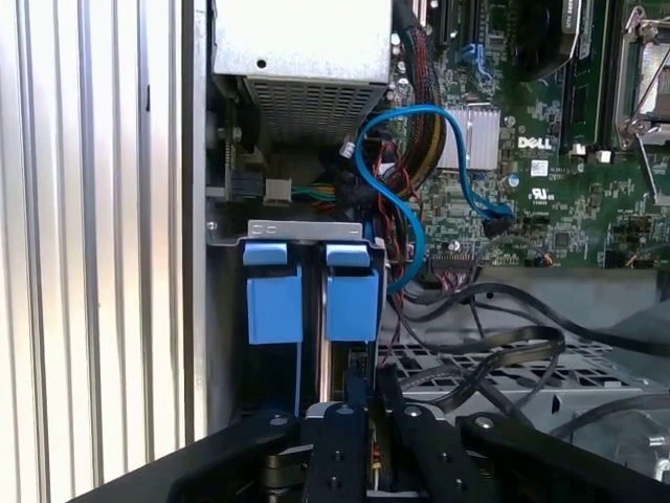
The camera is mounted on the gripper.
Q1. Could you check if pixel [339, 419] is closer to the camera than 60 millimeters? Return a boolean.
A1. False

Q2. Compared with pixel [430, 414], is pixel [553, 124] closer to the camera? Return a boolean.
A2. False

Q3. How far is it from pixel [339, 419] over to pixel [498, 135]? I need it in millimeters. Just the number.
A3. 262

Q4. Now find how far pixel [73, 269] is from pixel [143, 419]. I need it in millimeters. Just the number.
A4. 125

